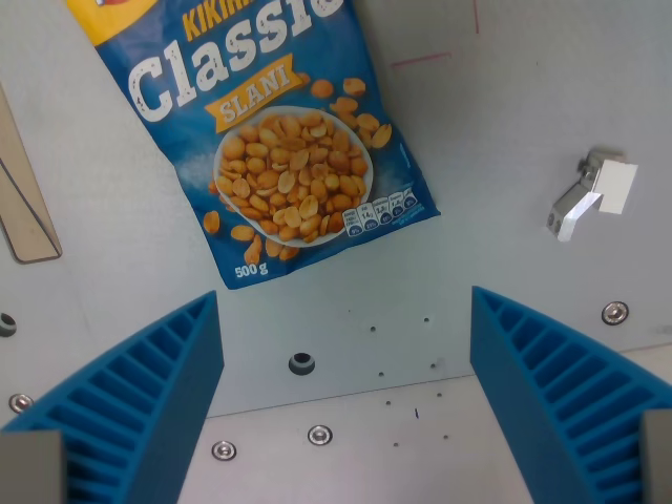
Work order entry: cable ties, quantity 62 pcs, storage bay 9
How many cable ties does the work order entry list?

62 pcs

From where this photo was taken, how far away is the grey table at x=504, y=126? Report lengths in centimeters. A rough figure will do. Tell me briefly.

Around 38 centimetres.

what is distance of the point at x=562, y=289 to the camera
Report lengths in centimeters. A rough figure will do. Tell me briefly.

It's roughly 42 centimetres from the lens.

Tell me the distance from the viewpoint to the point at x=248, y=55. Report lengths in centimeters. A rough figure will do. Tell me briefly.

Around 32 centimetres.

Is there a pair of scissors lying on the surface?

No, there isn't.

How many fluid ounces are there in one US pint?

One US pint contains 16 US fluid ounces.

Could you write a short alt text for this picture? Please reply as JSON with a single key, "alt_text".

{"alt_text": "A blue snack bag with a bowl of peanuts printed on it lies on a pale surface, framed by two blue ribbed gripper fingers."}

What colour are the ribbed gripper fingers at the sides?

Blue

